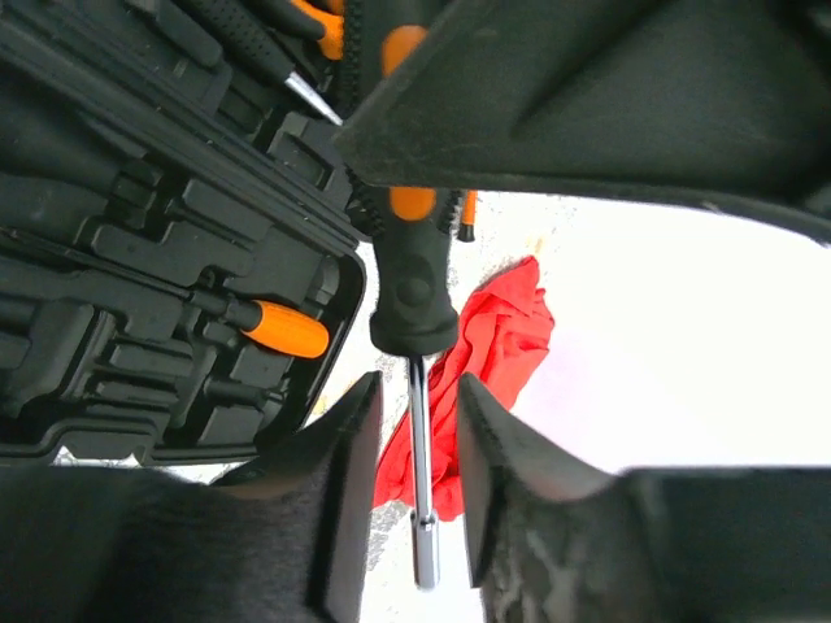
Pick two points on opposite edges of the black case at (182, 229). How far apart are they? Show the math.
Physical span ≈ 20.5 cm
Opposite edges: (182, 31), (182, 462)
Span in the image = 462 − 31 = 431 px
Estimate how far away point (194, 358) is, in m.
0.28
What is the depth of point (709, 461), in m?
0.61
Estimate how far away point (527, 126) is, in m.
0.09
